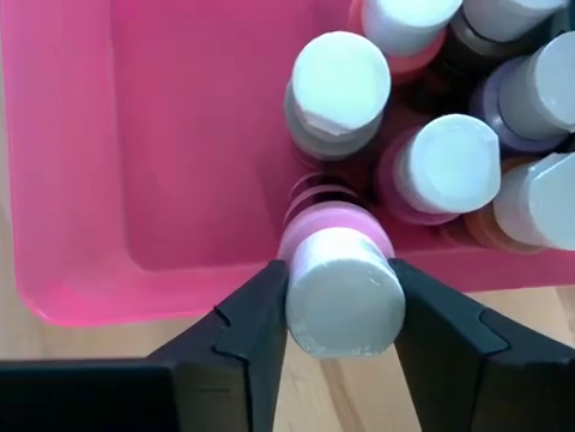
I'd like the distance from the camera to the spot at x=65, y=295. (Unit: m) Approximately 0.151 m.
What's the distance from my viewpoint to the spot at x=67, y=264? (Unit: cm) The spot at x=67, y=264 sits about 16.2 cm away.
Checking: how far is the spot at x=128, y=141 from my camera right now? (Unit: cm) Estimated at 20.8 cm.
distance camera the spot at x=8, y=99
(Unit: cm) Looks like 14.0 cm.
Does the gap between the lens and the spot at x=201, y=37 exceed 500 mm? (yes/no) no
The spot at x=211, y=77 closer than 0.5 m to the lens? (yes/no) yes
